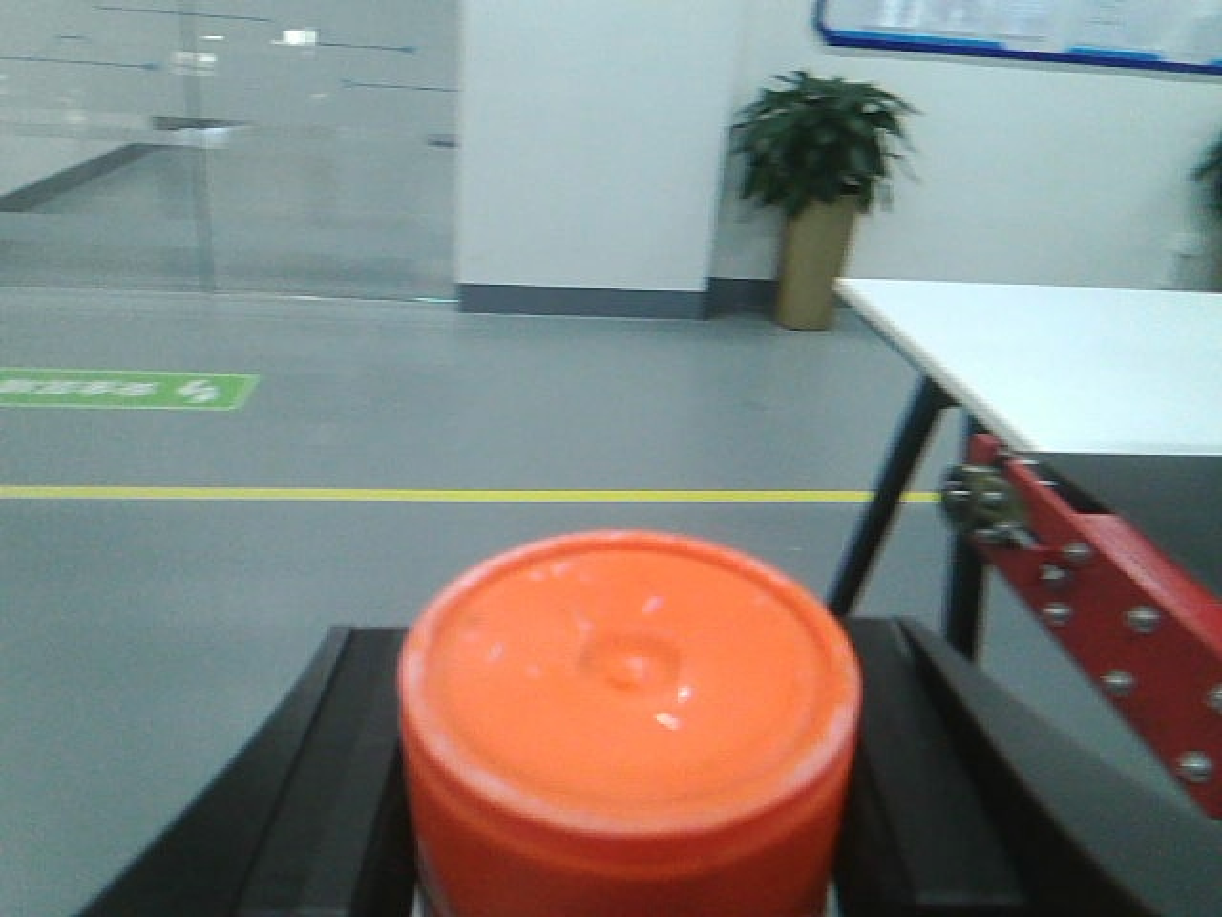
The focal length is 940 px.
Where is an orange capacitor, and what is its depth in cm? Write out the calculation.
Position in the image: (632, 671)
Edge pixels: (400, 724), (860, 724)
Apparent size = 860 − 400 = 460 px
Physical size ≈ 4.2 cm
Distance = focal length × physical size / apparent size = 940 × 4.2 / 460 = 8.6 cm
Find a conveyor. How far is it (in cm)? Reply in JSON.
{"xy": [1119, 600], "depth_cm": 66.7}
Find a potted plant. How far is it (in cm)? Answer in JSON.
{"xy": [818, 165], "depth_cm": 356.2}
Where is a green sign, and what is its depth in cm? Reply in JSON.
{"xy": [125, 388], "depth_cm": 270.2}
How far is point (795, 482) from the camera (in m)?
2.50
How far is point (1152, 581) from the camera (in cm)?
64.2
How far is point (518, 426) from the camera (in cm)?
269.4
